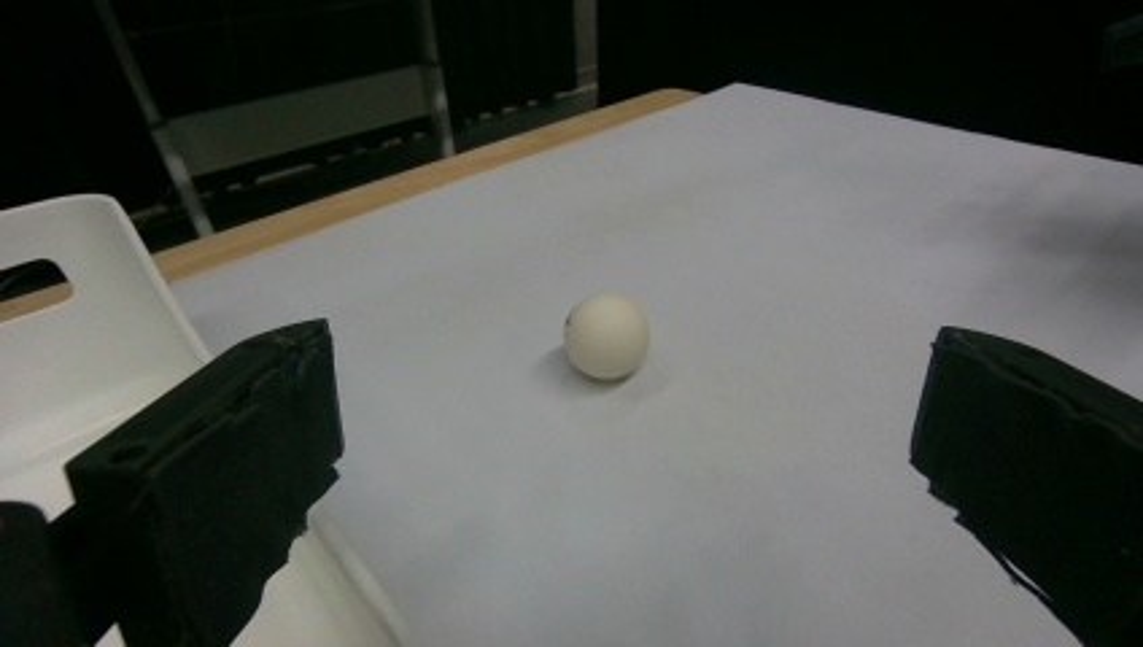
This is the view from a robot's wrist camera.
The breadth of the ball at (607, 335) is about 38mm.
The bin at (84, 335) has a depth from the camera of 256mm.
